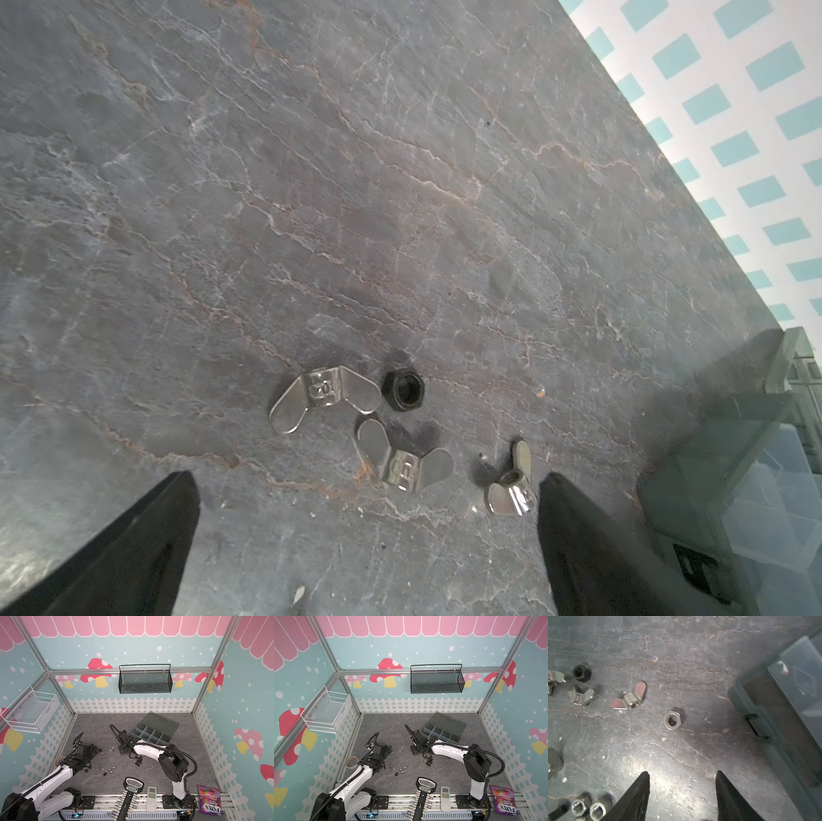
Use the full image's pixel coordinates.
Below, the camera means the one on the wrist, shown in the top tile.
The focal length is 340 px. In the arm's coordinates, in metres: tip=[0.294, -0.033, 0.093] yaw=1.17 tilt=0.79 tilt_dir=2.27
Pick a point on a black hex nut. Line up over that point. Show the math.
Black hex nut: at (406, 390)
Spot straight below the gripper: (285, 445)
Gap right in the image ≈ 0.067 m
Gap up in the image ≈ 0.024 m
Image right, in the arm's axes = (cos(yaw), sin(yaw)) = (cos(1.17), sin(1.17)) = (0.390, 0.921)
Image up, in the arm's axes = (-sin(yaw), cos(yaw)) = (-0.921, 0.390)
Move = gap right · image right + gap up · image up = 0.067 · (0.390, 0.921) + 0.024 · (-0.921, 0.390) = (0.004, 0.071) m
New position = tip + move = (0.294, -0.033) + (0.004, 0.071) = (0.298, 0.038) m
Length of the move = √(0.004² + 0.071²) = 0.071 m
Lined up before moving (within 0.02 m)? 0.071 ≥ 0.02, so no
